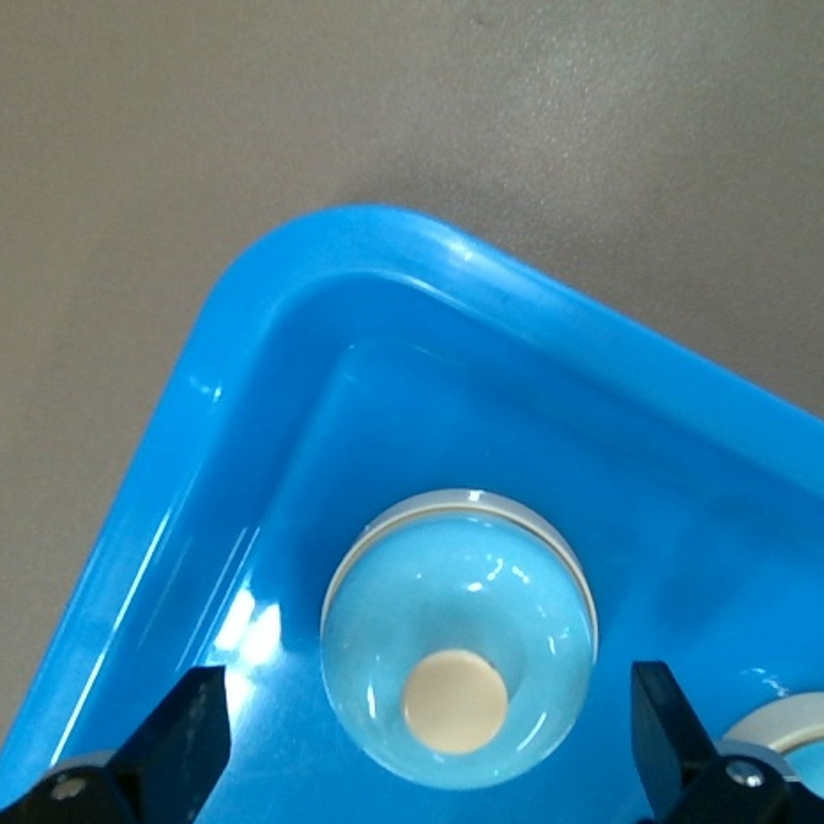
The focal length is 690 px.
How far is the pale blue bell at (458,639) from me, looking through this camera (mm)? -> I'd say 135mm.
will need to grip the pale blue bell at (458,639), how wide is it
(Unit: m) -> About 0.060m.
